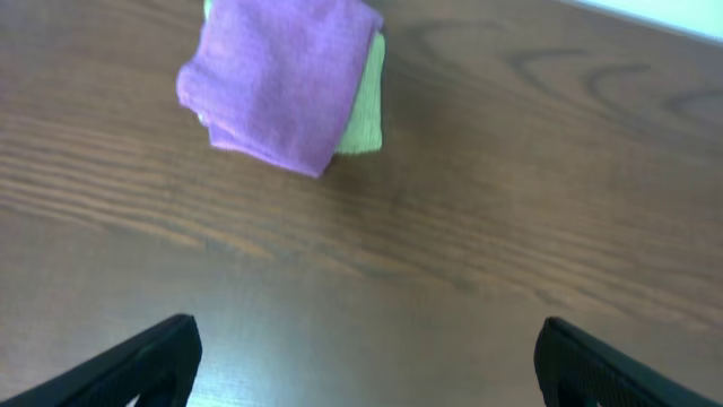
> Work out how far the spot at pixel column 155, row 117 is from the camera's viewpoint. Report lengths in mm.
317 mm
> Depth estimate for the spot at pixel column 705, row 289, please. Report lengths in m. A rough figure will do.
0.37 m
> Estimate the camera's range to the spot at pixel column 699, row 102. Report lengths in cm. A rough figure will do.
43 cm
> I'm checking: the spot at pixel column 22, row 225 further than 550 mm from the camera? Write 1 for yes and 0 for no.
0
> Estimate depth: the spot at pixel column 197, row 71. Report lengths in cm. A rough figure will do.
27 cm
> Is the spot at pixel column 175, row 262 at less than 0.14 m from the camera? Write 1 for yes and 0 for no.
0
